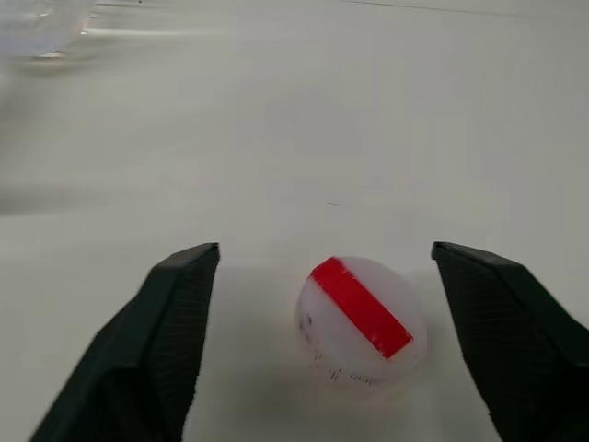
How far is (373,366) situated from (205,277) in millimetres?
45

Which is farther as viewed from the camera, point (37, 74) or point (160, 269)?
point (37, 74)

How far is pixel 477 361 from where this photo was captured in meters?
0.078

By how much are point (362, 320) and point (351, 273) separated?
13 millimetres

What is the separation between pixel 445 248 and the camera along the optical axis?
3.55 inches

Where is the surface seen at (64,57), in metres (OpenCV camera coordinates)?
(-0.118, -0.085, 0.186)

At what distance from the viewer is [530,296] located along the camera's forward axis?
6.6 centimetres

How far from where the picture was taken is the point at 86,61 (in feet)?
0.616

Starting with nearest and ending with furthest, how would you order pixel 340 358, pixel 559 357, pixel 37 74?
1. pixel 559 357
2. pixel 340 358
3. pixel 37 74

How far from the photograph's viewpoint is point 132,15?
21.6 centimetres

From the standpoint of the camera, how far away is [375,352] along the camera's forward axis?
3.44 inches

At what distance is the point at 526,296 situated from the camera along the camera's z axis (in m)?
0.066

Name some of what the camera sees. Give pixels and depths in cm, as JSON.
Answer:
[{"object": "cap", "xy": [362, 319], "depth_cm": 9.1}]

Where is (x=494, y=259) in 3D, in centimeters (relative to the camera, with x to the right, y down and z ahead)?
(4.4, 0.9, 7.8)

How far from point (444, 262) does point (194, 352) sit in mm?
63

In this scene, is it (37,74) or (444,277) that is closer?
(444,277)

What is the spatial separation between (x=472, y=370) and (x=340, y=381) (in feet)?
0.104

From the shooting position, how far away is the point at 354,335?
89 millimetres
